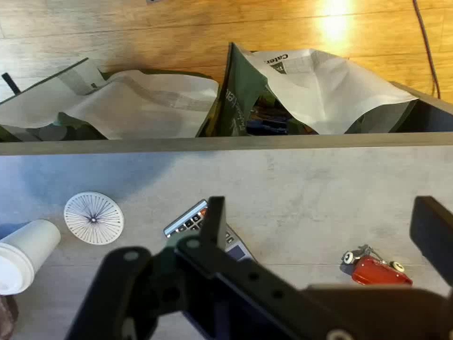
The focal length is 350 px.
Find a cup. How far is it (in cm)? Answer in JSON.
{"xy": [15, 260], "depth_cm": 50.0}
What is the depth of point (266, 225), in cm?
60.1
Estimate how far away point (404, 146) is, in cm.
53.7
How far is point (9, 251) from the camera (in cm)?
49.8
